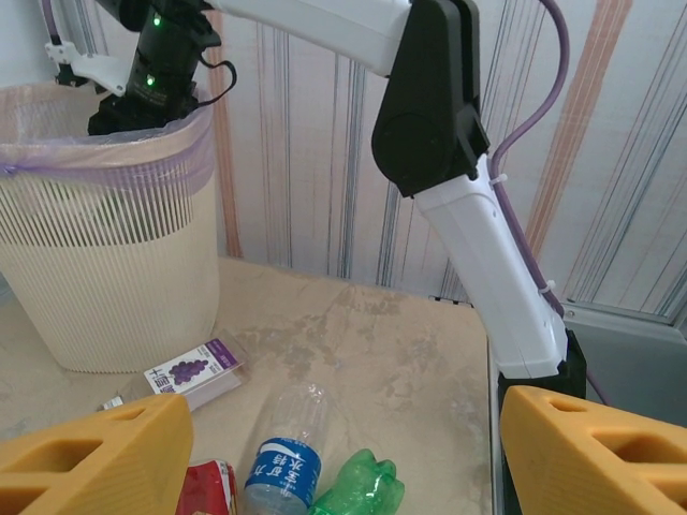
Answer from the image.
- How far should the fingers shift up or down, in the wrist frame, to be in line with the green bottle?
A) up 275 mm
B) down 275 mm
- B)
- What two moves in the plane perpendicular to the gripper's axis would put the TCP in line with the label located at (x=287, y=466)?
A) right 49 mm and up 259 mm
B) left 49 mm and down 259 mm
C) right 49 mm and down 259 mm
D) left 49 mm and up 259 mm
- B)
- please estimate depth for the label located at (x=287, y=466)
A) 195 mm
B) 702 mm
C) 370 mm
D) 1332 mm
- C)
